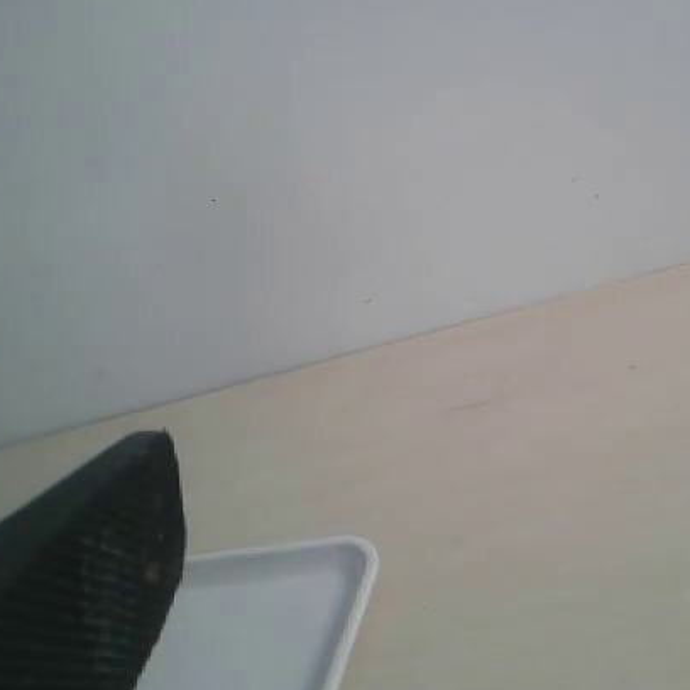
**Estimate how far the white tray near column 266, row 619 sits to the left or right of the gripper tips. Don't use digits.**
Left by four inches

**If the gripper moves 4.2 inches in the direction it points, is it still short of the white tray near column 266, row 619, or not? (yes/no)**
Yes

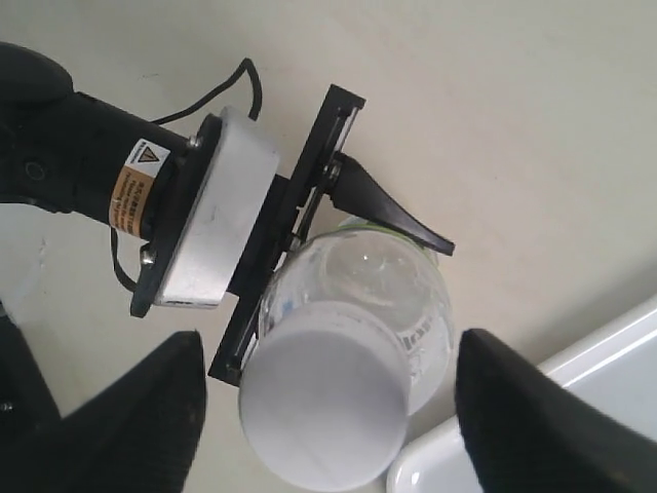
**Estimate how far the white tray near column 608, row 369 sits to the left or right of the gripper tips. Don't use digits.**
Right by six inches

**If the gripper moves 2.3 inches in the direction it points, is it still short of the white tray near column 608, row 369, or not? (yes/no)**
Yes

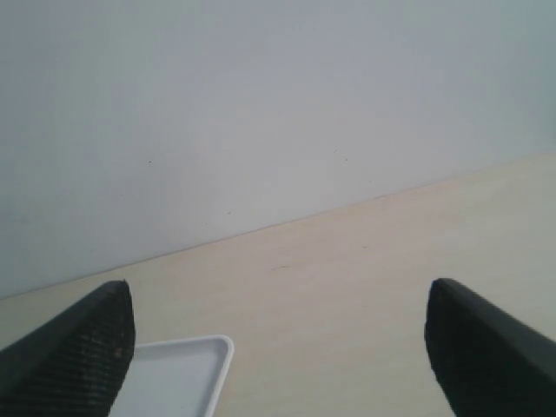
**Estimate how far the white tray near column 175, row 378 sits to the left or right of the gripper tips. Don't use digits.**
Left by four inches

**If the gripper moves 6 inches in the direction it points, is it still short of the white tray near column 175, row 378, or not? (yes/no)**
Yes

